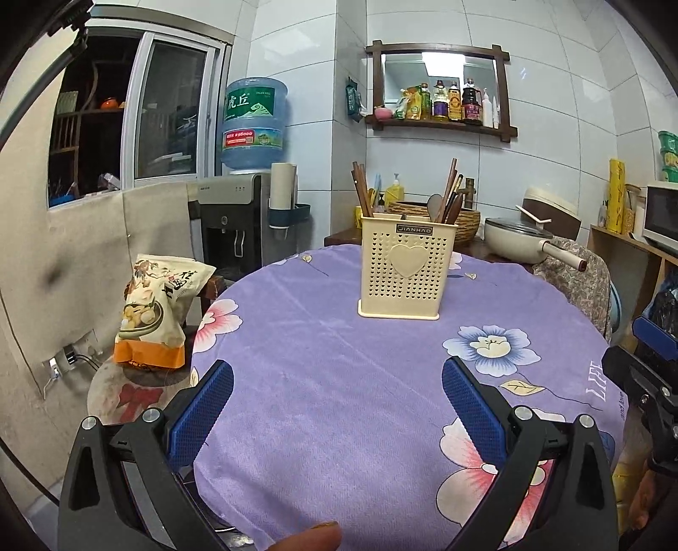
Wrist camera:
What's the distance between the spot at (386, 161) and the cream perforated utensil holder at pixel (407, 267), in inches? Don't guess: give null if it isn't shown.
42.1 inches
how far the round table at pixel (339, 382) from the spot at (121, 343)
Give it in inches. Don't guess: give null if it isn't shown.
16.3 inches
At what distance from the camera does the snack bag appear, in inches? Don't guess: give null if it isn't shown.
15.3 inches
